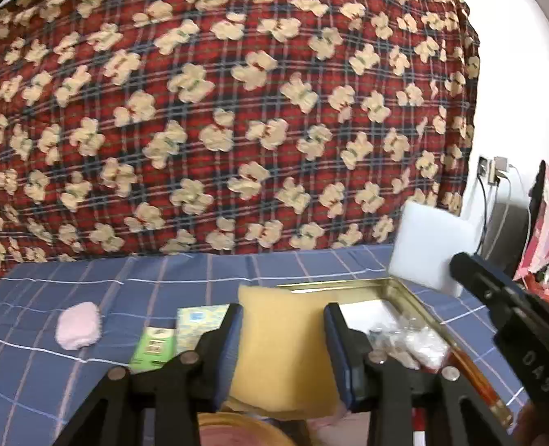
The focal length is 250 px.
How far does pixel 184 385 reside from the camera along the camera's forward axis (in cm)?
6.1

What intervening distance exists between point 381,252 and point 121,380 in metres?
0.58

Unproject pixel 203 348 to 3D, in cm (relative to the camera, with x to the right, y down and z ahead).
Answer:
(-2.7, 4.6, 8.2)

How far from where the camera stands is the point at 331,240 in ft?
1.86

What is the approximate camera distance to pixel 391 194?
55.1 cm

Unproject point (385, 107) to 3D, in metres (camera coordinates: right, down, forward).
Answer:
(0.242, -0.263, 0.476)

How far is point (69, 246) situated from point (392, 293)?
0.63m

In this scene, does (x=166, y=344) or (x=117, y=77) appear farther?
(x=117, y=77)

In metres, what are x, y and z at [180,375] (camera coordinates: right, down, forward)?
(-0.031, 0.048, 0.065)

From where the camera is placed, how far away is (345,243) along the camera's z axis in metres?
0.58

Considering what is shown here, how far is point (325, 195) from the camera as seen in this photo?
1.712 feet

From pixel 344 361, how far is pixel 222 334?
0.159ft

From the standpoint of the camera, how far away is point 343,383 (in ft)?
0.22

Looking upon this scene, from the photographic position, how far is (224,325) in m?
0.10

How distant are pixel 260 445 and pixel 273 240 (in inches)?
16.84

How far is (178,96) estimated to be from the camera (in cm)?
36.1

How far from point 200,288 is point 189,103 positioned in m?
0.31

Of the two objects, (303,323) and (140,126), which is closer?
(303,323)

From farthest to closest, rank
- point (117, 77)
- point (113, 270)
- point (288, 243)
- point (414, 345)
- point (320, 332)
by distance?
point (288, 243) → point (113, 270) → point (117, 77) → point (414, 345) → point (320, 332)

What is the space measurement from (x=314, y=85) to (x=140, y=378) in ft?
1.62

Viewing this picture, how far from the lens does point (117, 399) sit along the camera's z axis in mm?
49

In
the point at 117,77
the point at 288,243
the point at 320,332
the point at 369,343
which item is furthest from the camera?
the point at 288,243

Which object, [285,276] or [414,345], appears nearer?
[414,345]
